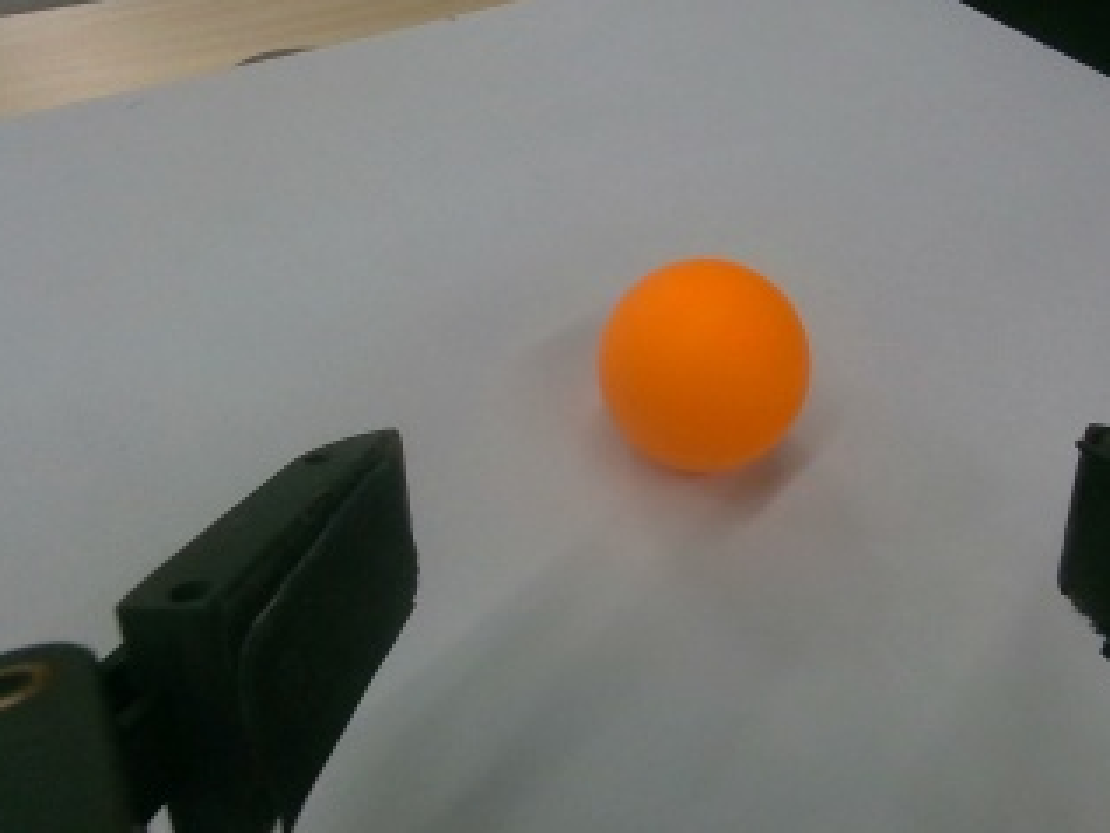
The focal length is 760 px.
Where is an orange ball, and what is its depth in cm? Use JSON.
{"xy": [705, 351], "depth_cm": 12.8}
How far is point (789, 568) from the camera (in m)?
0.143
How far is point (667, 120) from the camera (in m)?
0.233
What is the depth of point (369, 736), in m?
0.114
